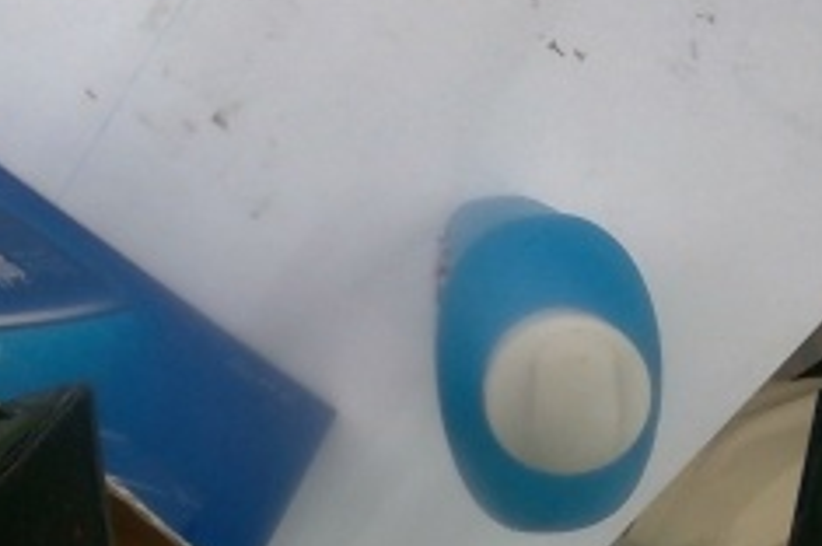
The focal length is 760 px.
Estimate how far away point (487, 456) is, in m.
0.172
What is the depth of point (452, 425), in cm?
18.3
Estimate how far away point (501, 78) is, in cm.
32.2
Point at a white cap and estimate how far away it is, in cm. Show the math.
Location: (568, 386)
Opposite edges: (484, 393), (648, 393)
Size in pixels = 648 - 484 = 164 px
Actual size ≈ 3.2 cm
Depth = focal length × actual size / size in pixels = 760 × 3.2 / 164 = 14.8 cm
